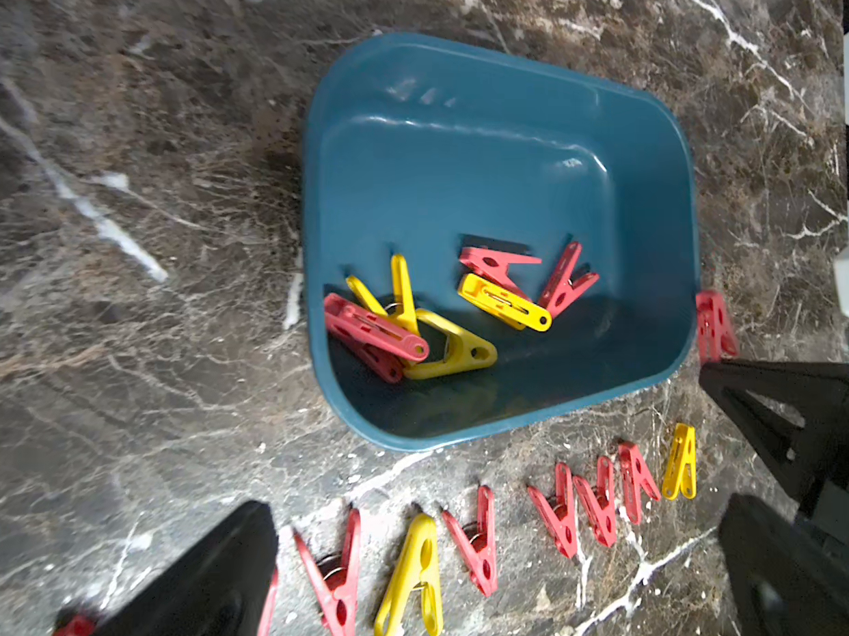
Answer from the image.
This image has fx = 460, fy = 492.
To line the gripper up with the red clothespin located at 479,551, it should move 0.8 cm left and 17.5 cm down.
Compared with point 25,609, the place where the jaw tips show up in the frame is higher.
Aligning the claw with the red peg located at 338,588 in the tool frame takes 7.4 cm left and 14.5 cm down.
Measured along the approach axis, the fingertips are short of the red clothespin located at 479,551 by 10.3 cm.
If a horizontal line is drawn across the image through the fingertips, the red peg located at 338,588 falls below it.
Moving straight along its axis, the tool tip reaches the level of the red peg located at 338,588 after 6.8 cm.
